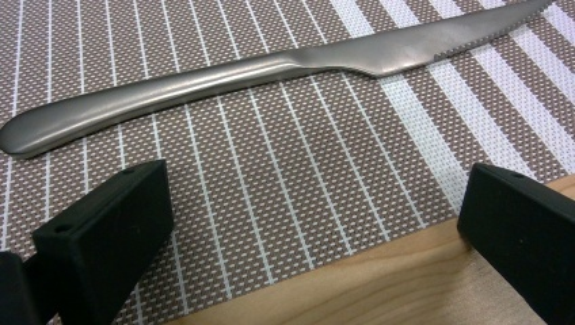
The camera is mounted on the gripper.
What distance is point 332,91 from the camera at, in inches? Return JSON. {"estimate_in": 4.6}
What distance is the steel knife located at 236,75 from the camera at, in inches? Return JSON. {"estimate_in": 4.5}
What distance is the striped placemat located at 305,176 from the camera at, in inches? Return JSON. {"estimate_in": 4.0}
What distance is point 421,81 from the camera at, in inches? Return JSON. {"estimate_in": 4.7}
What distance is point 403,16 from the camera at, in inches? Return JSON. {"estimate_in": 5.3}
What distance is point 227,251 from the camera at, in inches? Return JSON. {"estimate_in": 3.6}
